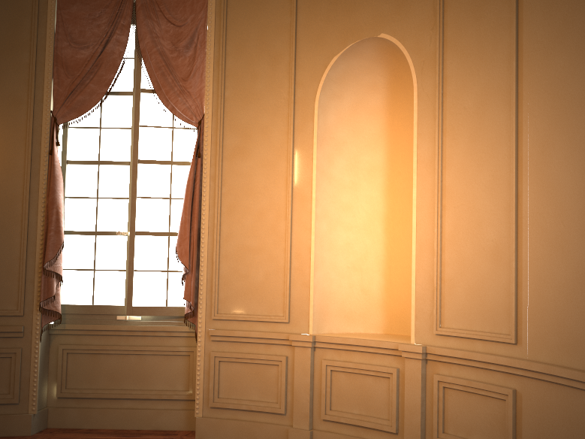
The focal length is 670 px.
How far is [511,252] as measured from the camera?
382 cm

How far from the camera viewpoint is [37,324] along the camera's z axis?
572 centimetres

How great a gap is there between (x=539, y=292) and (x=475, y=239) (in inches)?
24.6

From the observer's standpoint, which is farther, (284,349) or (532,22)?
(284,349)

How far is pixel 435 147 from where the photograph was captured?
14.6ft

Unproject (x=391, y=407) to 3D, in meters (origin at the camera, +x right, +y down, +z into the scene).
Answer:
(0.69, 1.31, 4.60)

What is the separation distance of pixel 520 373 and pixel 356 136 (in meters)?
2.47

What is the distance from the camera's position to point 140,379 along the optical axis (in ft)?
19.3

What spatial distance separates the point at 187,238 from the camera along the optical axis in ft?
18.3

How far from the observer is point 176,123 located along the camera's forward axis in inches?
236

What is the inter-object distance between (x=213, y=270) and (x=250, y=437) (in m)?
1.36

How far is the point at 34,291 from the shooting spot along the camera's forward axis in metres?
5.75

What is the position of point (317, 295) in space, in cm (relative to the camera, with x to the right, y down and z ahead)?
(19, 59, 519)

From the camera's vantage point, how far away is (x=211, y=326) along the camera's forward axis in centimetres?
556

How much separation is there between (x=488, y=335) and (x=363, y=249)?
160cm

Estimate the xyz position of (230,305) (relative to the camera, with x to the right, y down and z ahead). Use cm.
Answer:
(-50, 70, 551)

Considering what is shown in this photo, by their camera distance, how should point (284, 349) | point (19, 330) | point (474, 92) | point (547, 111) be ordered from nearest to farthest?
point (547, 111) → point (474, 92) → point (284, 349) → point (19, 330)

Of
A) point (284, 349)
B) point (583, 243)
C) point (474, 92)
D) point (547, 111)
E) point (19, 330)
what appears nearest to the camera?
point (583, 243)

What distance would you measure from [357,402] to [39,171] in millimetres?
3270

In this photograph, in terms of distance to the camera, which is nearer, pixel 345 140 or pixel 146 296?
pixel 345 140

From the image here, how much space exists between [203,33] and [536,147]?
3.23 metres

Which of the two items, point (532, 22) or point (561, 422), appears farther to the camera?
point (532, 22)

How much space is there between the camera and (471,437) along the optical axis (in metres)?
4.04
